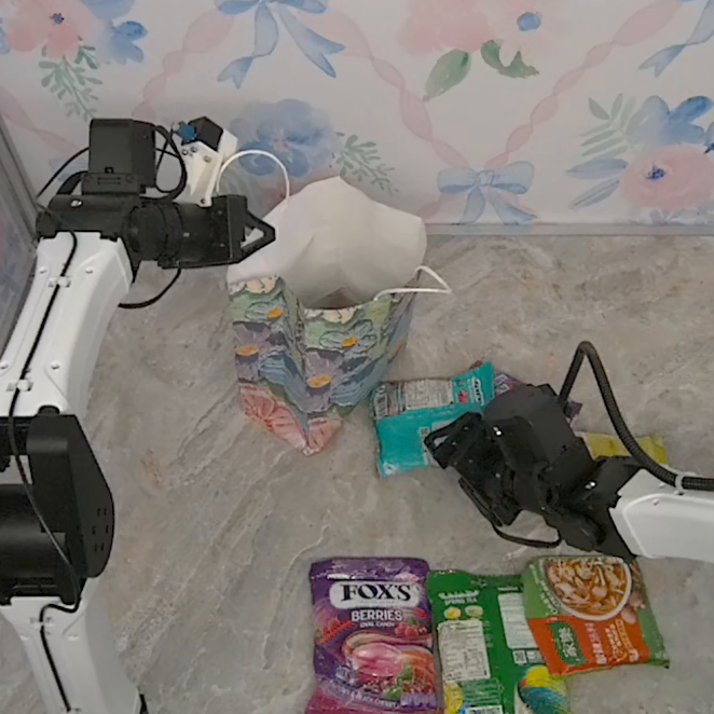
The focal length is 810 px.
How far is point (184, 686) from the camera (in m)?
0.822
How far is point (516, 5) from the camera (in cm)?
99.6
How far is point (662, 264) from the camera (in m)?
1.191
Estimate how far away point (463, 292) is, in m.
1.164
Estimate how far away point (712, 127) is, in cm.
113.6
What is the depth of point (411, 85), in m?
1.084
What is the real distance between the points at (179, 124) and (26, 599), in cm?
45.6
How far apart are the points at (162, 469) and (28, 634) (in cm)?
41.9
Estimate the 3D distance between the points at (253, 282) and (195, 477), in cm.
28.8
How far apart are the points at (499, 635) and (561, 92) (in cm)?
69.4
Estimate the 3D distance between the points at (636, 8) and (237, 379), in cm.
67.0
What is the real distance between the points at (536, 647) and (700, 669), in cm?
17.5
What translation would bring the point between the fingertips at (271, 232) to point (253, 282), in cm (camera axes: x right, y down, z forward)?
-1.0, 5.7, -6.1
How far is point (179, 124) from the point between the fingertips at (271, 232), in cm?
15.5
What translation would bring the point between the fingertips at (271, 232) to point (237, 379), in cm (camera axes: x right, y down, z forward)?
-4.8, 16.7, 6.7
